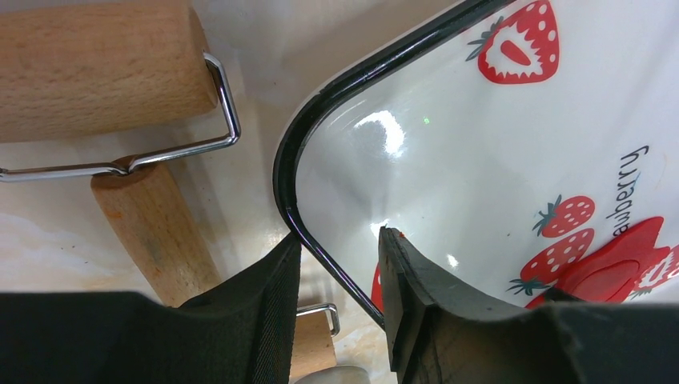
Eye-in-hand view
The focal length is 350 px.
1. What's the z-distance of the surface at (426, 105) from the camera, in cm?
The surface at (426, 105) sits about 13.2 cm away.
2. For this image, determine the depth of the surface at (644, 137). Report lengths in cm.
I'd say 17.4 cm.
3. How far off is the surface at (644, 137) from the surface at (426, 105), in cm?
12.9 cm
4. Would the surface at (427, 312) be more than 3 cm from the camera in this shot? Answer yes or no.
Yes
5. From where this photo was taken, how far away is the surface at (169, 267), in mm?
I'd say 118 mm.
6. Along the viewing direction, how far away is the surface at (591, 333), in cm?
The surface at (591, 333) sits about 3.3 cm away.
